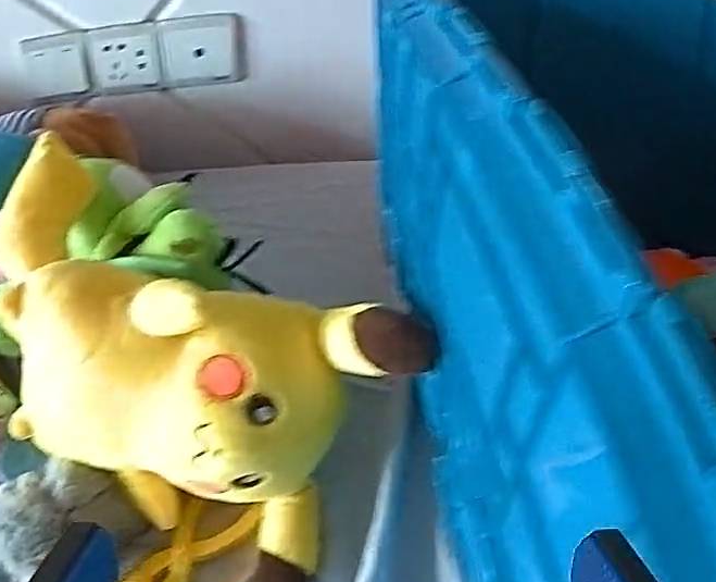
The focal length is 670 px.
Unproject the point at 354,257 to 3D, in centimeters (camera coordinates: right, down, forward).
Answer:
(-0.3, -3.3, 66.2)

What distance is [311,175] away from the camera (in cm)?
76.8

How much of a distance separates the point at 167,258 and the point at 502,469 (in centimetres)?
29.8

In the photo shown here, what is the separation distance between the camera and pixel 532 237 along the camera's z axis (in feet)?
0.77

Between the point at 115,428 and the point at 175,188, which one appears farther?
the point at 175,188

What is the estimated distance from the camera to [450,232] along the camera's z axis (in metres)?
0.33

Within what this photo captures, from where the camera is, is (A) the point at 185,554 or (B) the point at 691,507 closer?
(B) the point at 691,507

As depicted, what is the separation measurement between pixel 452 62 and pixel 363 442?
0.29 m

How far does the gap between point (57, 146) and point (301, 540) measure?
0.34 metres

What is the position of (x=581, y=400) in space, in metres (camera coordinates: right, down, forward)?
(0.068, 0.032, 0.192)

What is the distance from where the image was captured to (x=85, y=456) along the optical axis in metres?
0.39

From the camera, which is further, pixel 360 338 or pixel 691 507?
pixel 360 338

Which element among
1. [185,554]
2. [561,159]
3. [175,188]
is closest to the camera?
[561,159]

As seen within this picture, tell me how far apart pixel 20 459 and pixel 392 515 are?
0.899ft

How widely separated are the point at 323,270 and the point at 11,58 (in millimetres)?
451

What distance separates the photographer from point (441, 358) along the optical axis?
1.166 feet

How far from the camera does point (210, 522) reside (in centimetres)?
43.8

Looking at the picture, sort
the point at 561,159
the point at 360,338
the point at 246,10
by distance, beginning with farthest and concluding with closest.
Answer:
1. the point at 246,10
2. the point at 360,338
3. the point at 561,159

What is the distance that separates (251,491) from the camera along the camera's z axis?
0.40 metres

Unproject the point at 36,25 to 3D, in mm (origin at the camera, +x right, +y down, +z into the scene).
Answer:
(-360, -310, 657)

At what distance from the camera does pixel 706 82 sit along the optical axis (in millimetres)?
543

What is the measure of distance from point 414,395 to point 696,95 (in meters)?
0.38

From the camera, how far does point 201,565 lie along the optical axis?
418 mm
